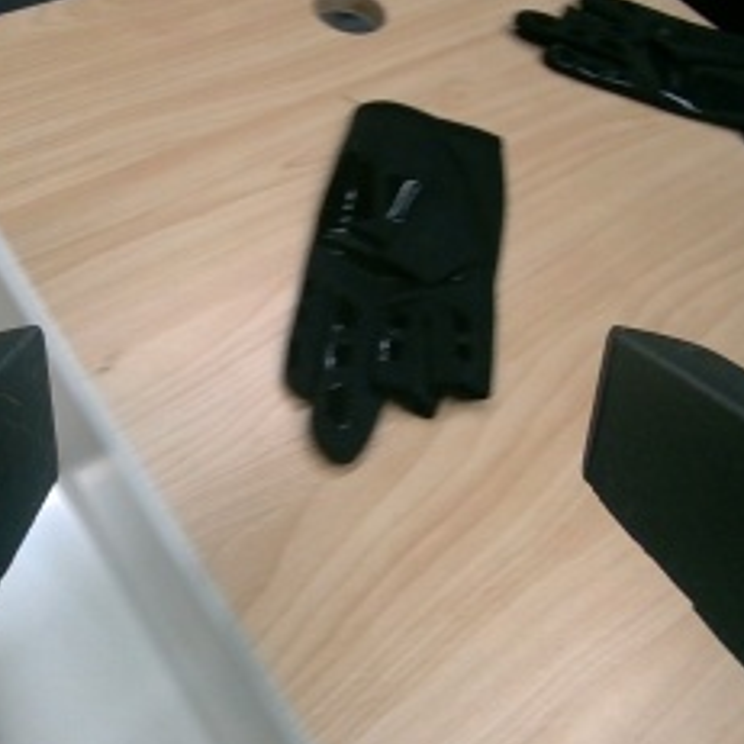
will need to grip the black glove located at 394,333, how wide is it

I'd say 9.1 centimetres.

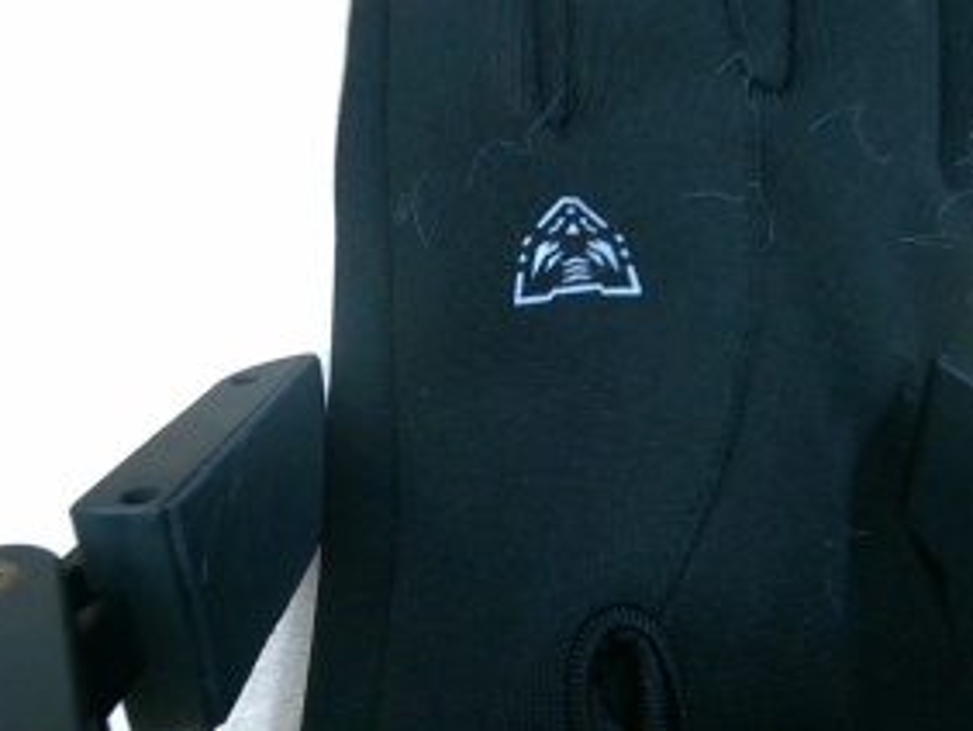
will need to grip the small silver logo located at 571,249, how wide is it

I'd say 1.5 centimetres.

